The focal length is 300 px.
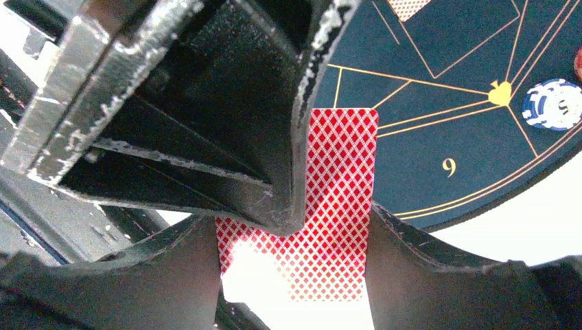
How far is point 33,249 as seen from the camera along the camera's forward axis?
0.853 ft

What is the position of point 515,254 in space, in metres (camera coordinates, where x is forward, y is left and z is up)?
(0.290, -0.220, -0.088)

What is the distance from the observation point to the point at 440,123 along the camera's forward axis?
0.854 feet

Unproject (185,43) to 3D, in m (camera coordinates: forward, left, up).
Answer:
(0.058, 0.021, 0.024)

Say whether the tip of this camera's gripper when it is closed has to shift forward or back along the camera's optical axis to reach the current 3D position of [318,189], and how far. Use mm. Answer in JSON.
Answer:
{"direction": "back", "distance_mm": 36}

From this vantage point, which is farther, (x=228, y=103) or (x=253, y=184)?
(x=253, y=184)

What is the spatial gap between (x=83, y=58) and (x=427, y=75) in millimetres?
263

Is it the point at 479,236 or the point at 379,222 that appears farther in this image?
the point at 479,236

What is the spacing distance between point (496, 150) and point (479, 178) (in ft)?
0.10

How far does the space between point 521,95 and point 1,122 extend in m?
0.45

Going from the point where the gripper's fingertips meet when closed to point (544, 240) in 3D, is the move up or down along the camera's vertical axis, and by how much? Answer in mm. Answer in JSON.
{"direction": "down", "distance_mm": 57}

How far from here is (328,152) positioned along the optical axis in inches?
4.29

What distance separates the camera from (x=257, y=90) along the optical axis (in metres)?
0.06

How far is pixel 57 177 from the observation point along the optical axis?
6.3cm

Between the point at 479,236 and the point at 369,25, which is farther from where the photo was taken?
the point at 479,236

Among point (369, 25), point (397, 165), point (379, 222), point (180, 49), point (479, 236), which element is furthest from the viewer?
point (479, 236)

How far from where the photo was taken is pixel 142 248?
3.17 inches

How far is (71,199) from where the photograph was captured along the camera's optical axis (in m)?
0.26

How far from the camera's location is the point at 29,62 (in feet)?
0.79

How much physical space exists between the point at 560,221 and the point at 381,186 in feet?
0.61

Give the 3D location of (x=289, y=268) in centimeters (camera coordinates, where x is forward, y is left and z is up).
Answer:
(12.4, 0.2, -4.3)

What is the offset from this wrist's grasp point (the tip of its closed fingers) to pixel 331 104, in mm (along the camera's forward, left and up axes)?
(104, -33, 69)

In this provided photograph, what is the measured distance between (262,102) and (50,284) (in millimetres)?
47

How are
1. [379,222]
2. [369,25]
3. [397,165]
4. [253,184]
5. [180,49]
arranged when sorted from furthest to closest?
[397,165], [369,25], [379,222], [253,184], [180,49]

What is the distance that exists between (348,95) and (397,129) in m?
0.05

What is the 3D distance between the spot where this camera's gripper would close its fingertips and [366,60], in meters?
0.16

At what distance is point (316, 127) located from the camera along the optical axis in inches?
4.19
